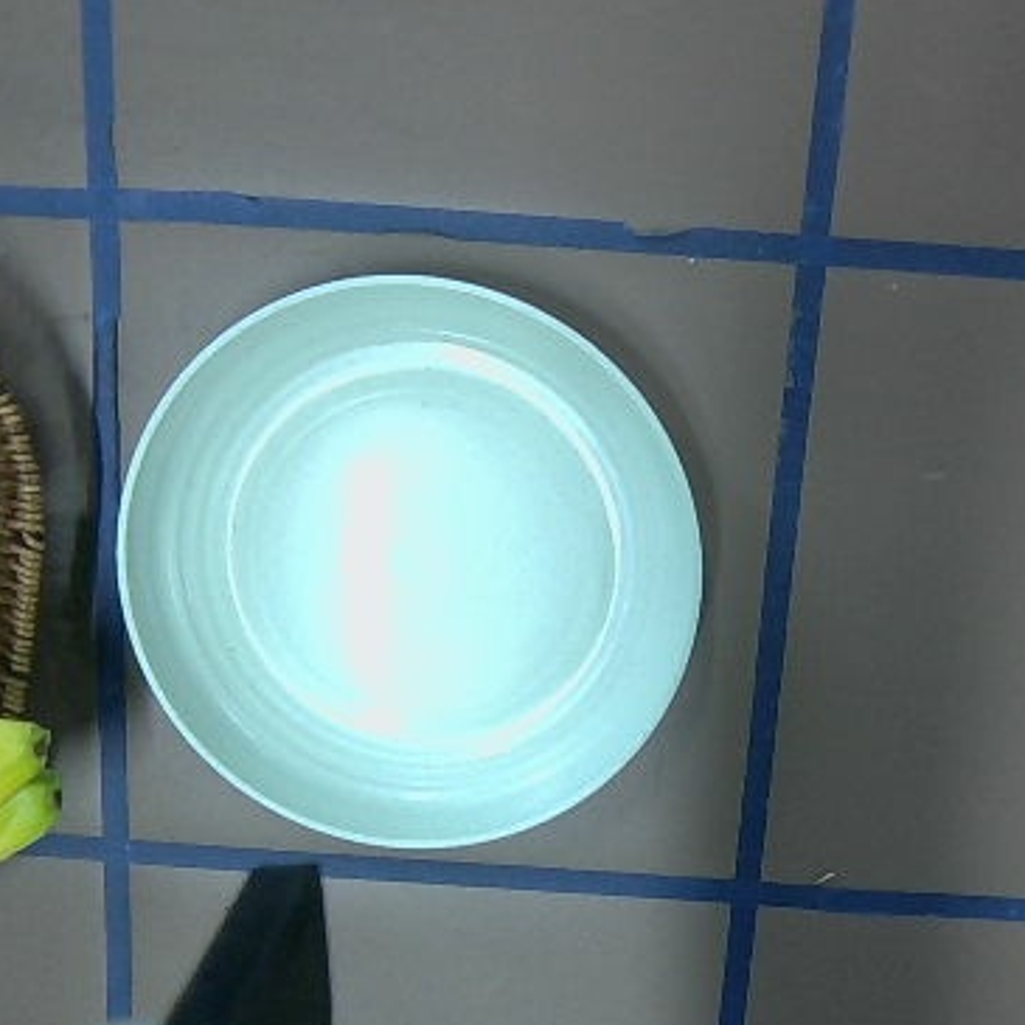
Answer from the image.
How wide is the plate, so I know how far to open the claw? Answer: 19.7 cm
